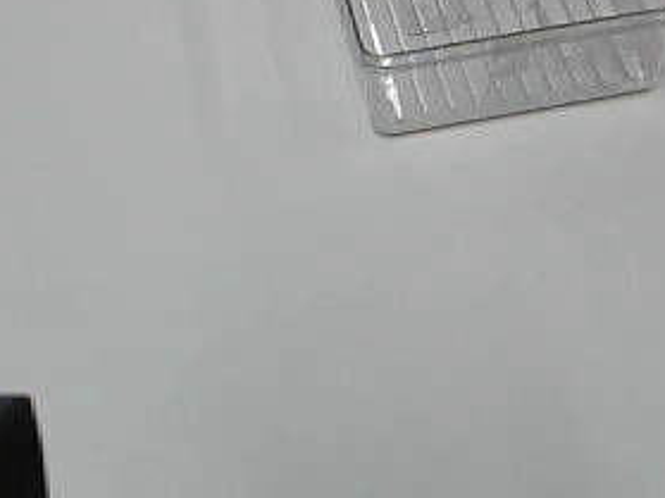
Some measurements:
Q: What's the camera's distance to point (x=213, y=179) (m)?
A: It's 0.386 m away.
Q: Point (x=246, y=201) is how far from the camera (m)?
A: It's roughly 0.380 m from the lens.
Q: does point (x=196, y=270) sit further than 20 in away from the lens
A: Nope.
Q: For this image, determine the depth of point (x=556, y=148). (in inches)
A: Estimated at 15.2 in.
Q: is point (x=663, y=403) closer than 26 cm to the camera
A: Nope.
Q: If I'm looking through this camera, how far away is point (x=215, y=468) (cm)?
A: Roughly 32.4 cm.
